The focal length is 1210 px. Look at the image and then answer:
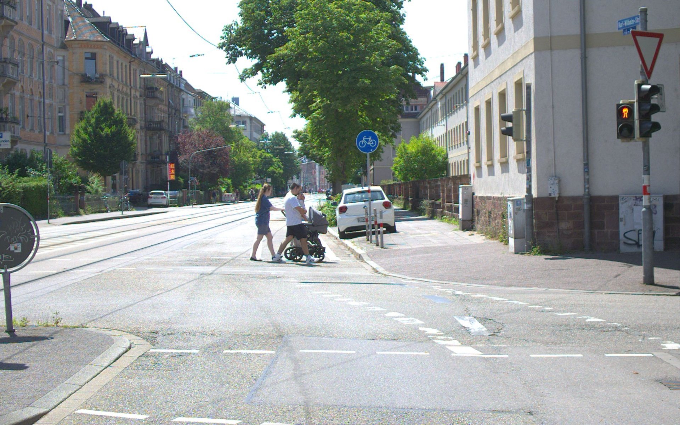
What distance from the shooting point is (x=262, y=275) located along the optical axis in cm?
2113

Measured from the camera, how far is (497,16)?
31170 millimetres

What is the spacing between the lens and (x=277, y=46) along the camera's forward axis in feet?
199

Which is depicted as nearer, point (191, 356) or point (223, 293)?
point (191, 356)

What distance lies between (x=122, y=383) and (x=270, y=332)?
10.3 ft

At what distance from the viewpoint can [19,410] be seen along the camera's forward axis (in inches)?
321

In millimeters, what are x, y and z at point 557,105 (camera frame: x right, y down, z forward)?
(4188, -1945, 23113)

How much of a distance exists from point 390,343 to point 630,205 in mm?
11494

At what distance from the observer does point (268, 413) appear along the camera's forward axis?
27.4ft

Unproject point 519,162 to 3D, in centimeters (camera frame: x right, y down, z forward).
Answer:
(405, -101, 2716)

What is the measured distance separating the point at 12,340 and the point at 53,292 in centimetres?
612

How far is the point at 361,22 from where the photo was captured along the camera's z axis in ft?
171

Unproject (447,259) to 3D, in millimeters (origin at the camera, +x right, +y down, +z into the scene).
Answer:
(2198, 1033, 24407)

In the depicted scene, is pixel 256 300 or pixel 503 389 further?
pixel 256 300

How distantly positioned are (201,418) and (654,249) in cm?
1561

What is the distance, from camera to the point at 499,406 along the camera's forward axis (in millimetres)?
8707

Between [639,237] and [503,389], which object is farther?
[639,237]

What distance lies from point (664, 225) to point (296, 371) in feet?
44.6

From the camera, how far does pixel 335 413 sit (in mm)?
8409

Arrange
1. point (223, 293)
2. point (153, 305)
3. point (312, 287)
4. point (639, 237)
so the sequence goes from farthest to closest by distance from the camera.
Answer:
point (639, 237)
point (312, 287)
point (223, 293)
point (153, 305)

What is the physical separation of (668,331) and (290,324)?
4.02m

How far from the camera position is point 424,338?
12328 mm

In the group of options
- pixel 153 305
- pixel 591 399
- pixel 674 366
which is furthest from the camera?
pixel 153 305
